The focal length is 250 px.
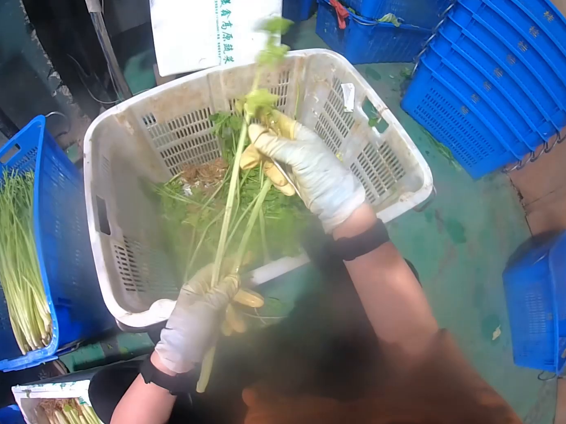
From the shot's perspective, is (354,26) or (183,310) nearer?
(183,310)

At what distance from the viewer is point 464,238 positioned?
0.83 m

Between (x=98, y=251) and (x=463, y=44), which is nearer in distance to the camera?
(x=98, y=251)

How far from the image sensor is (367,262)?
0.26 m

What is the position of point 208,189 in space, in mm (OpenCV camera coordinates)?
(-241, -74, 784)

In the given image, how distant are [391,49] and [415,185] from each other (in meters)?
1.06

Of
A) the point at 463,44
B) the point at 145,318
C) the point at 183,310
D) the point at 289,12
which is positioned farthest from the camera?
the point at 289,12

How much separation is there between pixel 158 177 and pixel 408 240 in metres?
0.88

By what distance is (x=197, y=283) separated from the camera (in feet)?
0.90

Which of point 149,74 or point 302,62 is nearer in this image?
point 302,62

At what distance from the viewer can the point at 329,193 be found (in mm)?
244

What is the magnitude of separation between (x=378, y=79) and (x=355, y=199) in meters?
1.12

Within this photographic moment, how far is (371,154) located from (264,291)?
0.49m

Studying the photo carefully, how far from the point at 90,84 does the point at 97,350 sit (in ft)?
3.35

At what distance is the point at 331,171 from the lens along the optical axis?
237mm

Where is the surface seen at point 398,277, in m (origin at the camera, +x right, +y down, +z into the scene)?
(0.126, 0.072, 0.248)

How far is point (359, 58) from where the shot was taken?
40.56 inches

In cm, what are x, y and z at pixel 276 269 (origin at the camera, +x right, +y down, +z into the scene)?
(-1.0, 8.7, 37.8)

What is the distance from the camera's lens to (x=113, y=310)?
12.73 inches

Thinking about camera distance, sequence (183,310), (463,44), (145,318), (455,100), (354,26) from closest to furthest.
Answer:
(183,310)
(145,318)
(463,44)
(455,100)
(354,26)

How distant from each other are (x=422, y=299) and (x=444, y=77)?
0.92 meters

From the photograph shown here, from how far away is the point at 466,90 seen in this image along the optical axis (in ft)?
2.26

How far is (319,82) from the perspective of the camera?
2.187ft
